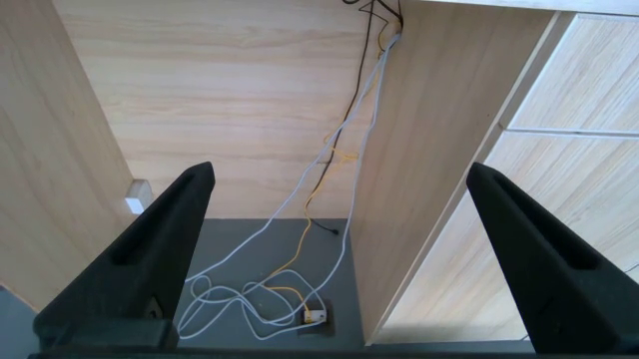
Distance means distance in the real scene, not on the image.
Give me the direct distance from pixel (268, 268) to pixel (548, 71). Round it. Approximately 37 in.
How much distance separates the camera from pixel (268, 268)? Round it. Approximately 43 in.
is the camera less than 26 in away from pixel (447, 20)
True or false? True.
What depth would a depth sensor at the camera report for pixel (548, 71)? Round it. Approximately 13 in.
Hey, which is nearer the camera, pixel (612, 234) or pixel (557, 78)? Pixel (557, 78).
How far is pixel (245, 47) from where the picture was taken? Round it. Approximately 30 in.
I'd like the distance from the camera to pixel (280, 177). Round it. Approximately 42 in.
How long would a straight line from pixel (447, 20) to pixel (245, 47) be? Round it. Approximately 18 in.
